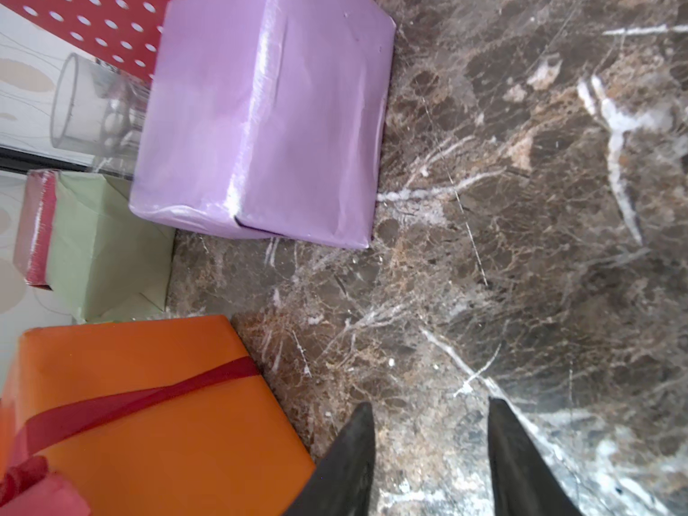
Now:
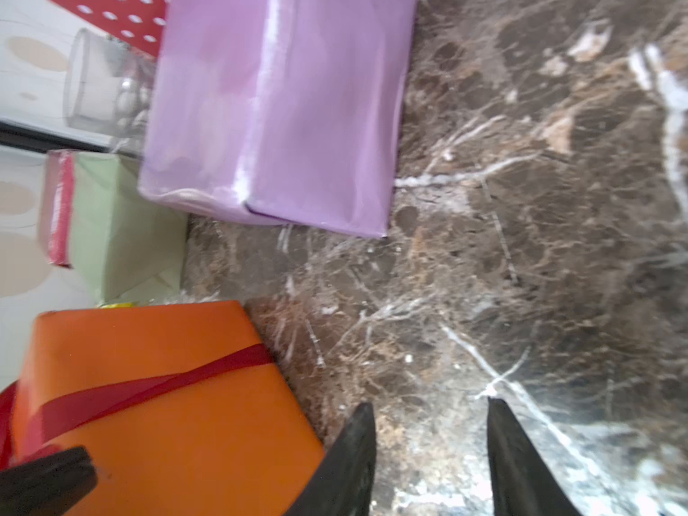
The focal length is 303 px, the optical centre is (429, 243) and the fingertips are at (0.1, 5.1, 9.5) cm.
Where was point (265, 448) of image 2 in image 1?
[252, 457]
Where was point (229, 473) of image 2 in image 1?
[216, 482]
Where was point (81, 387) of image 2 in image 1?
[68, 400]
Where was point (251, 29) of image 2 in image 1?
[243, 60]
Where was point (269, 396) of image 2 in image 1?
[256, 407]
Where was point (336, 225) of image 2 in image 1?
[322, 238]
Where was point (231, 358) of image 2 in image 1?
[219, 371]
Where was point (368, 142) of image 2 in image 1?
[351, 161]
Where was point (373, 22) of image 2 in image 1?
[354, 54]
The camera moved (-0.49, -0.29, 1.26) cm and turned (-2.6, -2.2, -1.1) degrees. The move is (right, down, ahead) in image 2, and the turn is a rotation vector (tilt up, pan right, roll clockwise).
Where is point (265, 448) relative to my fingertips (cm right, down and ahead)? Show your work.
Same point in image 1: (252, 457)
Lens distortion: small
With the camera's turn undone = (252, 457) rotated by (2.6, 2.2, 1.1) degrees = (268, 430)
Parallax in y = 430 − 448 = -18 px
Pixels from centre = 430 − 243 = 187 px
Depth = (focal length × move down − pixels from centre × move ahead) / parallax = (303 × (-0.29) − 187 × 1.26) / (-18) = (-87.87 − 235.62) / (-18) = -323.49 / (-18) = 18.0 cm
Right of the camera ≈ -9.8 cm
Down from the camera ≈ 11.4 cm
From the fingertips = (right, down, depth) − fingertips = (-9.8, 11.4, 18.0) − (0.1, 5.1, 9.5) = (-9.9, 6.3, 8.5) cm
Would the fingertips close on that exact spot? no
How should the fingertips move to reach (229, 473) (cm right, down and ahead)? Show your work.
Same point in image 1: (216, 482)
Lens distortion: small
With the camera's turn undone = (216, 482) rotated by (2.6, 2.2, 1.1) degrees = (235, 451)
Parallax in y = 451 − 473 = -22 px
Pixels from centre = 451 − 243 = 208 px
Depth = (focal length × move down − pixels from centre × move ahead) / parallax = (303 × (-0.29) − 208 × 1.26) / (-22) = (-87.87 − 262.08) / (-22) = -349.95 / (-22) = 15.9 cm
Right of the camera ≈ -10.6 cm
Down from the camera ≈ 11.3 cm
From the fingertips = (right, down, depth) − fingertips = (-10.6, 11.3, 15.9) − (0.1, 5.1, 9.5) = (-10.7, 6.2, 6.4) cm
Would the fingertips close on that exact spot? no
